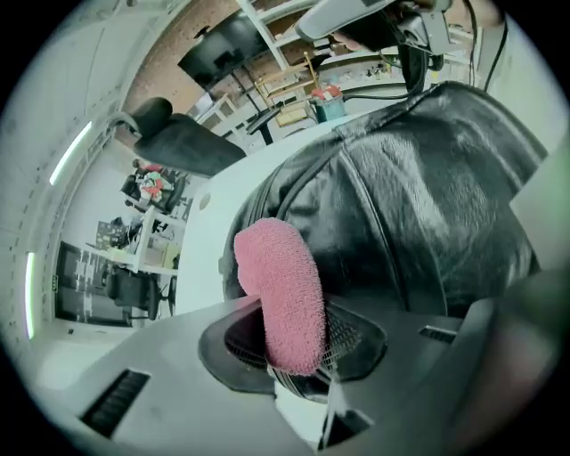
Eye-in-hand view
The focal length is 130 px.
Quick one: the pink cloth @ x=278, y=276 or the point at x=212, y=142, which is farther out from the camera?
point at x=212, y=142

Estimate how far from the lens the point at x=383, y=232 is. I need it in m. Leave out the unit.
0.084

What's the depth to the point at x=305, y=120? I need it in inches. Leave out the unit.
59.1

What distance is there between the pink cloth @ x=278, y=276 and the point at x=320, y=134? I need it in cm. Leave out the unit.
28.9

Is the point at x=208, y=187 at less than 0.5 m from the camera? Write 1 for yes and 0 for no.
1

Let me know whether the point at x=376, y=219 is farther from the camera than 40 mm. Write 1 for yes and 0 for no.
1

